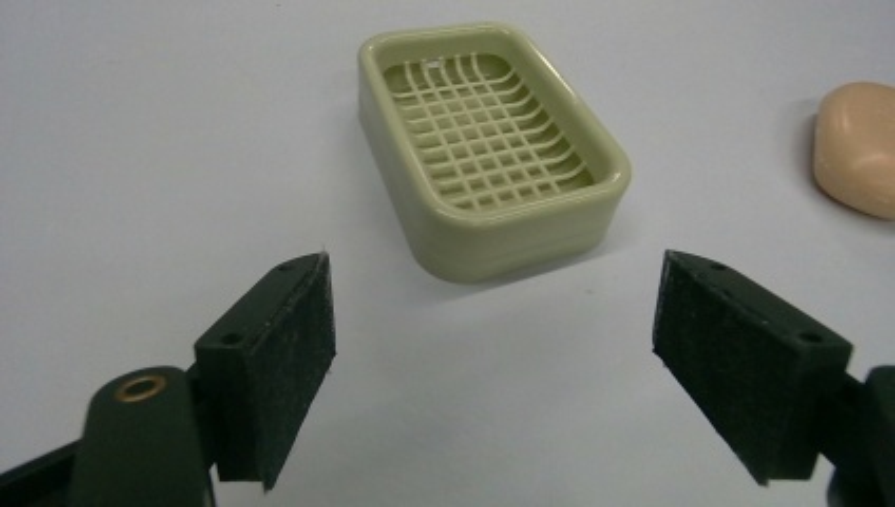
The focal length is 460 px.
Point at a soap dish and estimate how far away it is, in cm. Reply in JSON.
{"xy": [505, 167], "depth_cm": 18.8}
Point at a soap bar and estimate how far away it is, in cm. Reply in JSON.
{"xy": [855, 117], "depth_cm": 22.2}
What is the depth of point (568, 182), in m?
0.189
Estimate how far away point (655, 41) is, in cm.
29.2
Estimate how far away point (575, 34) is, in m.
0.289
